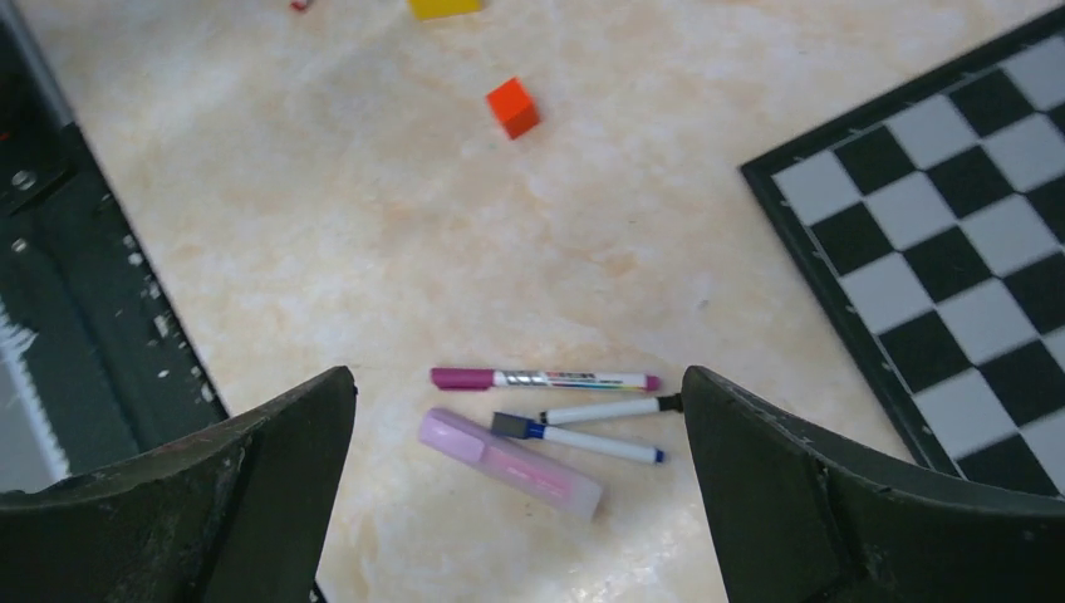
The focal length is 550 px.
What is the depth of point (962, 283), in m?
0.294
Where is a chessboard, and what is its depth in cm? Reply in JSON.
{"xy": [911, 195], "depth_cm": 30.7}
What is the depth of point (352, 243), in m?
0.384
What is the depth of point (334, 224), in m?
0.390
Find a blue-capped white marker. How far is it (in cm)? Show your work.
Pixel: (511, 426)
Edge pixels: (493, 422), (663, 456)
Apparent size = √((663 - 493)² + (456 - 422)²) = 173 px
True size ≈ 10.3 cm
Distance = focal length × true size / apparent size = 550 × 10.3 / 173 = 32.7 cm
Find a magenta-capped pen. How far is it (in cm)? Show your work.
Pixel: (456, 380)
Edge pixels: (431, 378), (659, 384)
Apparent size = √((659 - 431)² + (384 - 378)²) = 228 px
True size ≈ 14.2 cm
Distance = focal length × true size / apparent size = 550 × 14.2 / 228 = 34.3 cm
